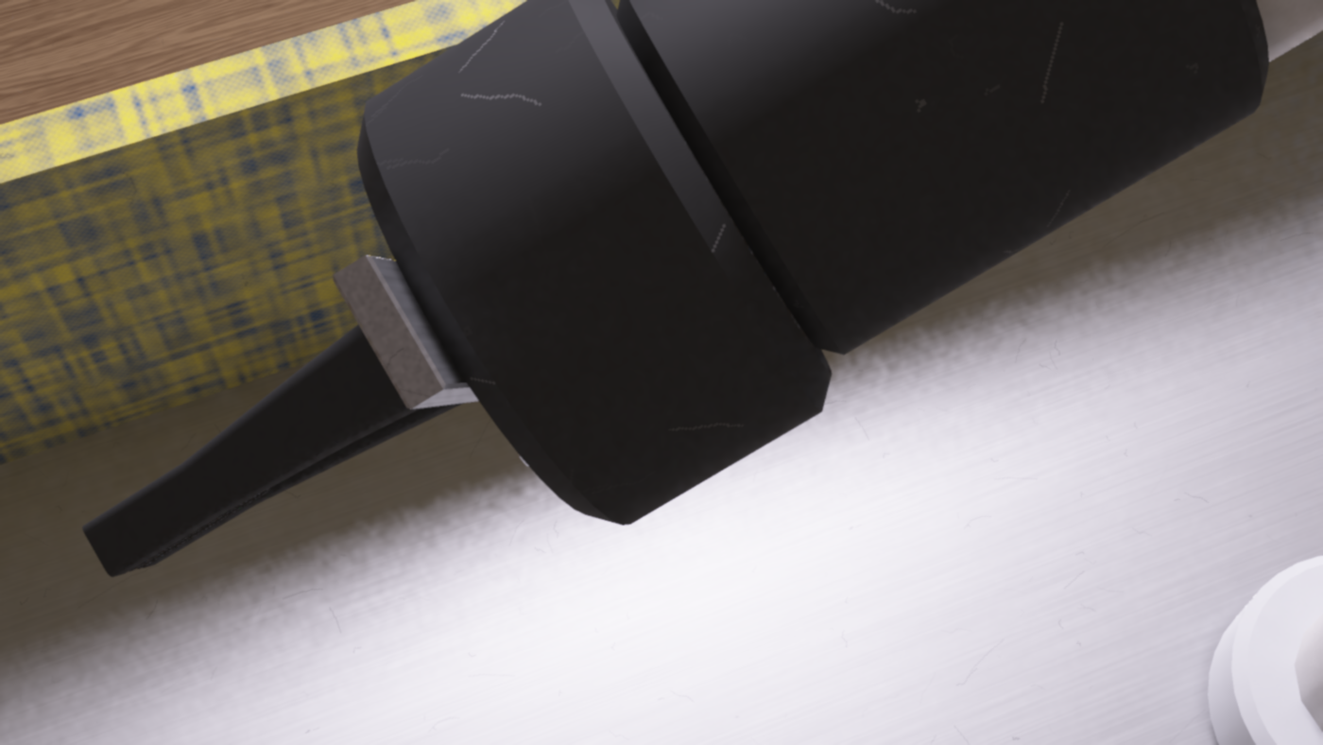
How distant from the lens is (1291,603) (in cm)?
60.4

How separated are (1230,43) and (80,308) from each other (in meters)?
0.436

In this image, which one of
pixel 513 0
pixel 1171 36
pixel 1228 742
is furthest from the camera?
pixel 1228 742

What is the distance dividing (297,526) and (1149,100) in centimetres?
45.1

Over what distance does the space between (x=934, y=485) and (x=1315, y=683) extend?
0.482ft

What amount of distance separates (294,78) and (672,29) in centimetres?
31.7

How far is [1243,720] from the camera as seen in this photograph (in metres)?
0.589

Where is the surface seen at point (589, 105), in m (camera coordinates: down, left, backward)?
(-0.035, 0.010, -0.244)

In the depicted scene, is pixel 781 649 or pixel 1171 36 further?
pixel 781 649

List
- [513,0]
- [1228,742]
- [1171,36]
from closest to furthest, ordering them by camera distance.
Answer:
[1171,36]
[513,0]
[1228,742]

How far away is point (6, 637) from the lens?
625 millimetres

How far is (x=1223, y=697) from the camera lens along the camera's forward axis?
1.982 ft

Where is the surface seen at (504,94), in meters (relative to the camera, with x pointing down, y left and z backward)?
(-0.038, 0.021, -0.250)

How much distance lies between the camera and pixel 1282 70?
0.749 m

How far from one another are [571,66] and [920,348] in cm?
45.1

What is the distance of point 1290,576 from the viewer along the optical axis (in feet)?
1.998

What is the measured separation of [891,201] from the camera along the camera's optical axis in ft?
0.815

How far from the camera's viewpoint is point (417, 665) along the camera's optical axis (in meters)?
0.624

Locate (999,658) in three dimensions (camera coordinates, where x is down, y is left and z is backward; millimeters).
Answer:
(98, -115, -629)

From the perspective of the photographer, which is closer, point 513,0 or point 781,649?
point 513,0

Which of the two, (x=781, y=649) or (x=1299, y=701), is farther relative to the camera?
(x=781, y=649)

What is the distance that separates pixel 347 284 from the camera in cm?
24.0

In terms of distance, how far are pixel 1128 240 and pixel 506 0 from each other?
278 millimetres
